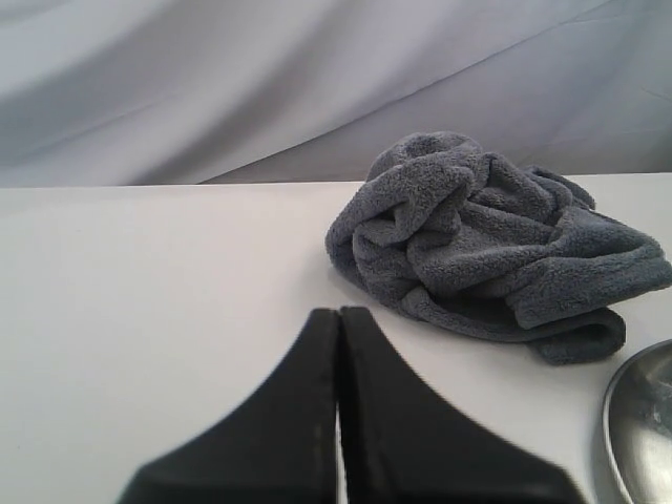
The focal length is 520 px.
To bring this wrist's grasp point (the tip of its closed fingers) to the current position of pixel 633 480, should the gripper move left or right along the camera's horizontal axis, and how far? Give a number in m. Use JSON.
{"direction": "right", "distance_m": 0.163}

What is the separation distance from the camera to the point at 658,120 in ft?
3.769

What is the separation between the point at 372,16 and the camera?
100.6 cm

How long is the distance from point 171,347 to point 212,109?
0.753 m

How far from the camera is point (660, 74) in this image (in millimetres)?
1102

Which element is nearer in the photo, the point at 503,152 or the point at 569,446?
the point at 569,446

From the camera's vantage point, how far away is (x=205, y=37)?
1005 millimetres

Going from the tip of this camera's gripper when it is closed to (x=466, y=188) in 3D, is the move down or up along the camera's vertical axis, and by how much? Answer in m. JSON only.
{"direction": "up", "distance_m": 0.064}

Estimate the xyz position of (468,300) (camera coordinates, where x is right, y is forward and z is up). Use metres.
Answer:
(0.109, 0.421, -0.059)

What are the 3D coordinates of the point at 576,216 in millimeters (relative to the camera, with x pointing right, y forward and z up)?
(192, 411, 9)

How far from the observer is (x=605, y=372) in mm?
376

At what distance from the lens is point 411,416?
0.233ft

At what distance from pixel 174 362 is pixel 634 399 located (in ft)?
1.054

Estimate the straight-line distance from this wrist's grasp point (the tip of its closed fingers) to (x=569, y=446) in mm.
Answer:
267

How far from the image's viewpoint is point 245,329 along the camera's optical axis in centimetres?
43.0

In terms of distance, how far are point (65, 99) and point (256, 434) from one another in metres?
1.156

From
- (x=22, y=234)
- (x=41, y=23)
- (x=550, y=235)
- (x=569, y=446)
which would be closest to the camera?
(x=569, y=446)

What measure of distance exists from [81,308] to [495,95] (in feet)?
3.024

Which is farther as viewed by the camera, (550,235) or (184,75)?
(184,75)

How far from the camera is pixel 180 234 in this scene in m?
0.580

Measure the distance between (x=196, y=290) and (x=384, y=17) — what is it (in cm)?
73.7

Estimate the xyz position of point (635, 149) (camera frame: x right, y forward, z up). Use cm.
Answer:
(67.9, 117.7, 17.8)

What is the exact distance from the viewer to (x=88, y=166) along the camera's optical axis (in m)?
1.122

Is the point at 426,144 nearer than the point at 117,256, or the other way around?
the point at 426,144

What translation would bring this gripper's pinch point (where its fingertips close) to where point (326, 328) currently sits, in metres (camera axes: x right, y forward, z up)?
(-0.003, -0.017, 0.012)

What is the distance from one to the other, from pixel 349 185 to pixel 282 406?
62.3 centimetres

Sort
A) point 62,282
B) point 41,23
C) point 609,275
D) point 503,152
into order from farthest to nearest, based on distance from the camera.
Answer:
1. point 503,152
2. point 41,23
3. point 62,282
4. point 609,275
